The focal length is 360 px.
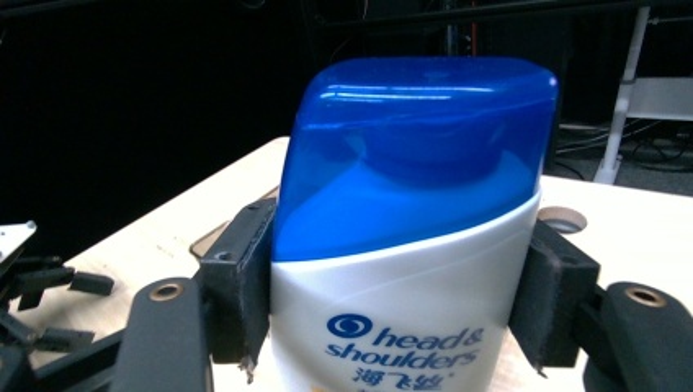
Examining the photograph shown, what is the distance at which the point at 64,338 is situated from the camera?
33.4cm

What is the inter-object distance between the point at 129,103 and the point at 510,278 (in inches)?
42.30

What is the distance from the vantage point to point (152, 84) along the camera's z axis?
957 mm

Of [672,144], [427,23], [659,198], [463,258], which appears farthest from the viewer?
[672,144]

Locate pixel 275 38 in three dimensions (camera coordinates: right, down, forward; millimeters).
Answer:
(-244, -546, 1228)

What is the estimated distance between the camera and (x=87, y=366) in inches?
2.40

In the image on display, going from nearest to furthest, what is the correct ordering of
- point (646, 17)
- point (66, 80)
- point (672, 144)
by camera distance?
point (66, 80) < point (646, 17) < point (672, 144)

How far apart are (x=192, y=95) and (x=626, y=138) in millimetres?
1777

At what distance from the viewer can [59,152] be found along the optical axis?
83.2 centimetres

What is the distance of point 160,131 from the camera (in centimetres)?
100.5

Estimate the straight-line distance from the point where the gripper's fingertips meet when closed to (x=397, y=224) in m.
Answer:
0.047

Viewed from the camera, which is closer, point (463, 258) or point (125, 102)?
point (463, 258)

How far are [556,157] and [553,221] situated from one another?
1472mm

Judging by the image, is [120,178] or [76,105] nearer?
[76,105]

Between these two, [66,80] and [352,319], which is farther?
[66,80]

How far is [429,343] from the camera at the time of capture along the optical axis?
7.4 centimetres

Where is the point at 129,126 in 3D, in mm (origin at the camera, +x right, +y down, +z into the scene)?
(-574, -184, 939)

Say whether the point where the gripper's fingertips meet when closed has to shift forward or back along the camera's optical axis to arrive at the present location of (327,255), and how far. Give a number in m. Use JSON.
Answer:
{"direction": "back", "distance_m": 0.043}

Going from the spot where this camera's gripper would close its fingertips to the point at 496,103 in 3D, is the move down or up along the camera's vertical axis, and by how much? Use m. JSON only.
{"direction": "up", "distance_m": 0.022}

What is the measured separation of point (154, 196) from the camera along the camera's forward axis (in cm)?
103.6

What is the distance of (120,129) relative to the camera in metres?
0.923

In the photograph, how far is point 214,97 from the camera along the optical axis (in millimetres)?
1108

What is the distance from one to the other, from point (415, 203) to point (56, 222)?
1075 mm

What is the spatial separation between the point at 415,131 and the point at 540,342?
52 mm

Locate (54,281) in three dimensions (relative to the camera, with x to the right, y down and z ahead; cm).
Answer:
(-31.9, 9.4, 38.6)

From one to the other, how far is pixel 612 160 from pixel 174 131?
1.546 meters

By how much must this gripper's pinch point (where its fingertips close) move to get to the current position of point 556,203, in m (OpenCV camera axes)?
(0.228, 0.002, 0.285)
